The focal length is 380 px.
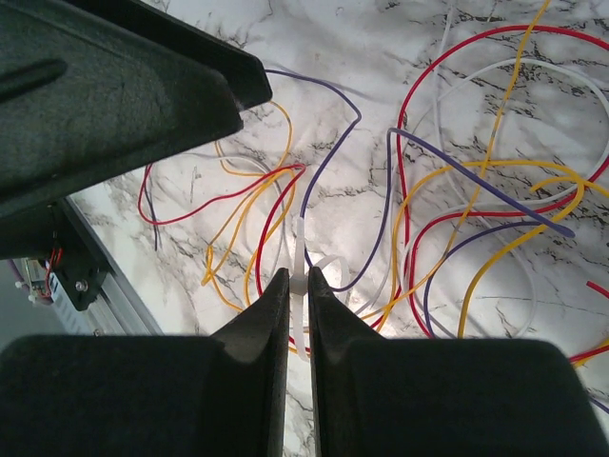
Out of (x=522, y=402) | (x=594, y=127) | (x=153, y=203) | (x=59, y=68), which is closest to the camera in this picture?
(x=522, y=402)

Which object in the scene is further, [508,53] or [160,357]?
[508,53]

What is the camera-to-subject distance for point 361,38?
0.212 m

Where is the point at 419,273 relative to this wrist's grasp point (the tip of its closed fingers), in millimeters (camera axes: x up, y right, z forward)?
(-5, 67, 53)

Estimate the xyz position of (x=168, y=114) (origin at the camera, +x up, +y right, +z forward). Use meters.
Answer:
(0.024, -0.029, 0.078)

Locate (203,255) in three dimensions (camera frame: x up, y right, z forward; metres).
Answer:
(-0.019, -0.079, 0.287)

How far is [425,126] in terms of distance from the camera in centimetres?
19.6

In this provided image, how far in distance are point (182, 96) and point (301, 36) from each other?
183mm

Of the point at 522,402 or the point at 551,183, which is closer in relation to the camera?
the point at 522,402

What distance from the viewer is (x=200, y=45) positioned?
10.3cm

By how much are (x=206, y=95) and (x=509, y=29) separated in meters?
0.142

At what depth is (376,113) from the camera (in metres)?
0.210

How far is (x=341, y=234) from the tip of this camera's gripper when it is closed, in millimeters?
82

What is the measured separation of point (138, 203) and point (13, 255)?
15.5 centimetres

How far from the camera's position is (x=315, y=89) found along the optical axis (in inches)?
9.01

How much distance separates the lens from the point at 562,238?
16.7cm

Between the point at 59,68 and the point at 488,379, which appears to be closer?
the point at 488,379

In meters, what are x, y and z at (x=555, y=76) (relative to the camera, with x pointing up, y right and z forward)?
(0.069, 0.111, 0.165)

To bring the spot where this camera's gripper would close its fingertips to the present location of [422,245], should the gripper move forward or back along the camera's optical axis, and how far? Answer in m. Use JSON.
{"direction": "forward", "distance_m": 0.050}

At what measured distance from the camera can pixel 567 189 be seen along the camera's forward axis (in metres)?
0.164

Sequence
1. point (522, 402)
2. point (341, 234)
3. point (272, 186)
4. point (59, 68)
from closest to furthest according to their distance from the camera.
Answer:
point (522, 402) → point (59, 68) → point (341, 234) → point (272, 186)

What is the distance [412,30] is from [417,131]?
54 mm

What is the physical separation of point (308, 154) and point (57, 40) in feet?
0.554

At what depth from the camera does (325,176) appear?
0.228 metres

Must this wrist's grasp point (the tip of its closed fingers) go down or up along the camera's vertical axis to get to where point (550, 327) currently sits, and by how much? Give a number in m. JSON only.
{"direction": "down", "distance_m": 0.027}

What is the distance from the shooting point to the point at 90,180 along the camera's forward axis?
3.28 inches
